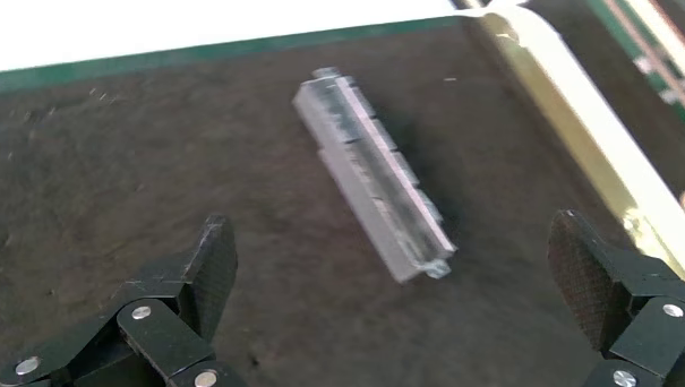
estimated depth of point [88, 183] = 231 mm
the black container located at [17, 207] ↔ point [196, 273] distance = 138 mm
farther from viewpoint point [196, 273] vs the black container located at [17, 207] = the black container located at [17, 207]
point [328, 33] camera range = 353 mm
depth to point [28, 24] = 312 mm
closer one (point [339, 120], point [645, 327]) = point [645, 327]
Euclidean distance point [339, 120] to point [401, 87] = 85 mm
